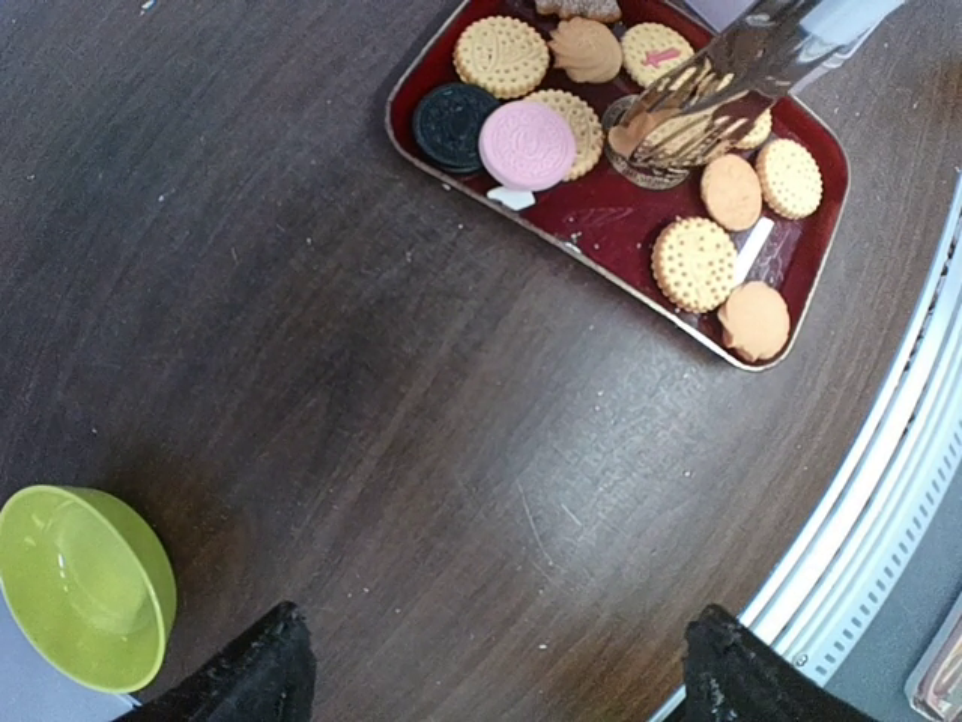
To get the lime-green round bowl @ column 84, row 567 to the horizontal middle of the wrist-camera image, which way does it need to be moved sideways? right
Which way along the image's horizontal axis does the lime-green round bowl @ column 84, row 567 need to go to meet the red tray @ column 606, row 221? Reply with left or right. right
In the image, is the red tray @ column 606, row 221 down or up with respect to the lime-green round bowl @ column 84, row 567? up
